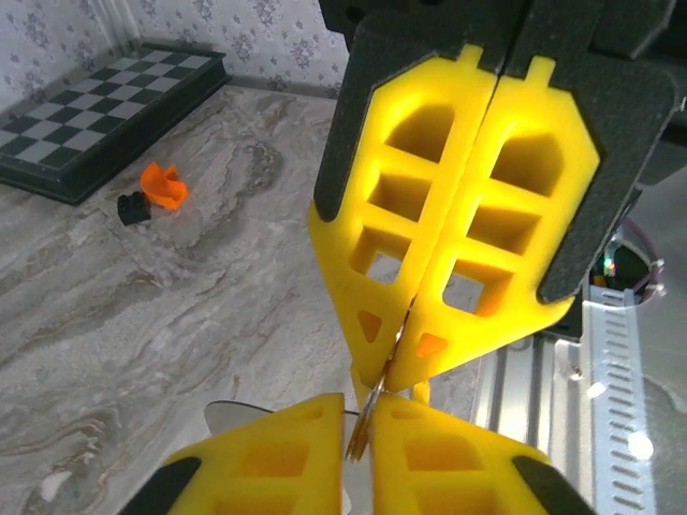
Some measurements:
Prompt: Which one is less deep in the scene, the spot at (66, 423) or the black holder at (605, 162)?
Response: the black holder at (605, 162)

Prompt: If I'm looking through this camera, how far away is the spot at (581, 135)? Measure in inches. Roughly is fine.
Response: 3 inches

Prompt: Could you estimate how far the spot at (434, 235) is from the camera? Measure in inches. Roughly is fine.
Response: 3 inches

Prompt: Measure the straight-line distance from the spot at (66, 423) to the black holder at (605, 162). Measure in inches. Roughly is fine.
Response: 17 inches

